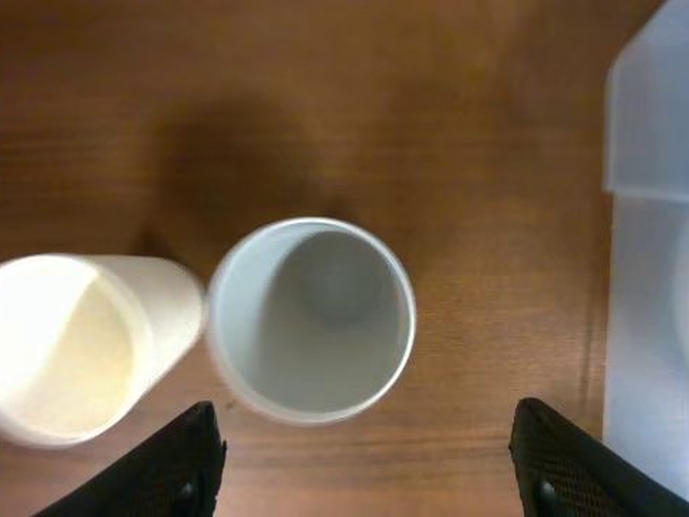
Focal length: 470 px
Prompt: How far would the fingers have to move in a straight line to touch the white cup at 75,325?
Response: 21 cm

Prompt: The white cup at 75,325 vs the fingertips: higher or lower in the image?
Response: higher

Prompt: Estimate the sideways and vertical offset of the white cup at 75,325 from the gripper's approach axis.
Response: 15 cm left / 6 cm down

